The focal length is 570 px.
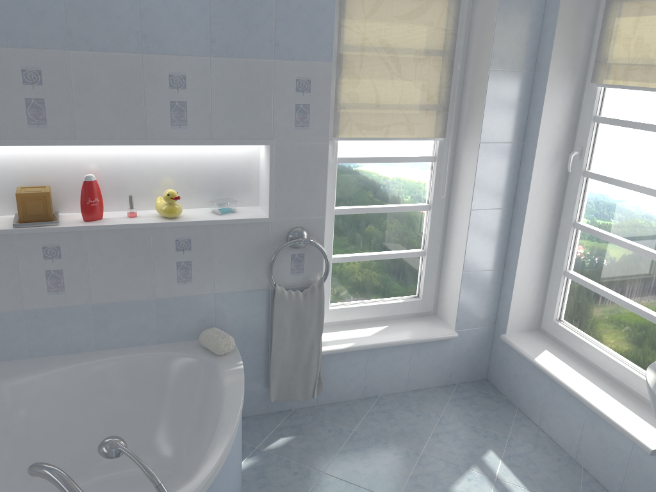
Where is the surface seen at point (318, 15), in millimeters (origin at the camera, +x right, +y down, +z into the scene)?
(-37, -927, 2288)

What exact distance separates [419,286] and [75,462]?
1848mm

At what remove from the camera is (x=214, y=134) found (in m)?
2.30

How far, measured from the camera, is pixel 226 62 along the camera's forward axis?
2.23 meters

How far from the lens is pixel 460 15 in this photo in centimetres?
268

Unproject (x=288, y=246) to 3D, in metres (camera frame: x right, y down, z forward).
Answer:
(-0.17, 0.00, 2.51)

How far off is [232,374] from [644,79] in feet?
6.78

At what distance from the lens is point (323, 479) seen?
239cm

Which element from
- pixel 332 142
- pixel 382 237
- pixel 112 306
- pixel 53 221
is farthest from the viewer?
pixel 382 237

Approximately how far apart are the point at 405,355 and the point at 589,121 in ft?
4.76

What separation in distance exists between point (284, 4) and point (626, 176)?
1628 mm

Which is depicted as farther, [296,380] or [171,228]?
[296,380]

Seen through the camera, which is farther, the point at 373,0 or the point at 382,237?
the point at 382,237

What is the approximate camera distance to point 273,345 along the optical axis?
2.63m

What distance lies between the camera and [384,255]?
297 centimetres

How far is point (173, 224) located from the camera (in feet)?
7.74

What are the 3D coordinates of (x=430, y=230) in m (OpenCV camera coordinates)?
(0.54, -0.08, 3.00)

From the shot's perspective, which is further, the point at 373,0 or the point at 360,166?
the point at 360,166

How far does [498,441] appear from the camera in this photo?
2.69 m

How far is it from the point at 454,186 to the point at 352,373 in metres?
1.09

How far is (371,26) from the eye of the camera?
2.54m

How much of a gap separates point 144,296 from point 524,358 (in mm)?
1875

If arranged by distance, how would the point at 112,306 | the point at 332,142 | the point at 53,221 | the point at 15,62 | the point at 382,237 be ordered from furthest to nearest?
the point at 382,237 → the point at 332,142 → the point at 112,306 → the point at 53,221 → the point at 15,62
